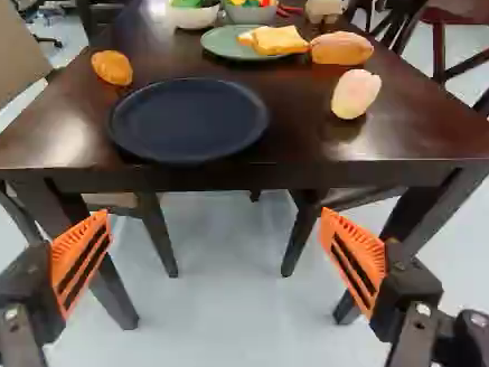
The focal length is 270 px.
Given the golden-brown croissant, is the empty dark blue plate at (188, 120) left or right of it in the image?
right
With the pale roll as the reference, is the golden-brown croissant to its left or right in the image?
left
Destination is the pale roll. Moving the green plate at (227, 49) there: closer to the camera or farther from the camera?
closer
Considering the location of the green plate at (227, 49), what displacement along the camera's left/right, up/down and forward/back would the golden-brown croissant at (113, 67) need to reach it?
228mm to the right, then 95mm up, then 143mm forward
To put the empty dark blue plate at (188, 120) at the green plate at (227, 49), which way in the frame must it move? Answer with up or down.
up
